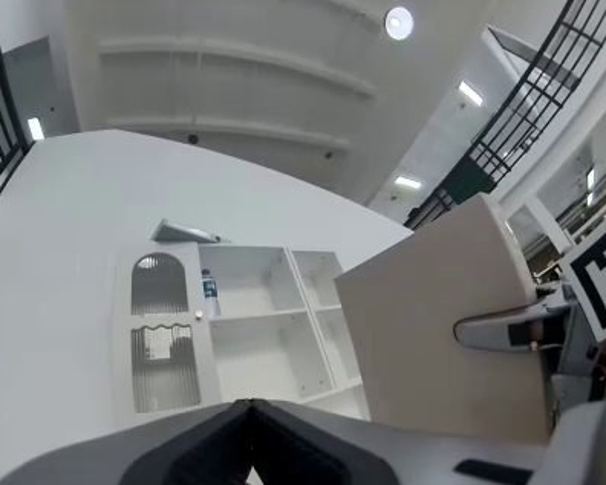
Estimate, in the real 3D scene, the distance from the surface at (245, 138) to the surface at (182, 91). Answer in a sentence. The Euclidean distance from the surface at (245, 138) to the surface at (182, 91) measures 1.58 metres.
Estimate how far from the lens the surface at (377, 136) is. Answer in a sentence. The distance from the camera to the surface at (377, 136) is 5.05 metres.
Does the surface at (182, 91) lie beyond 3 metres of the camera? yes
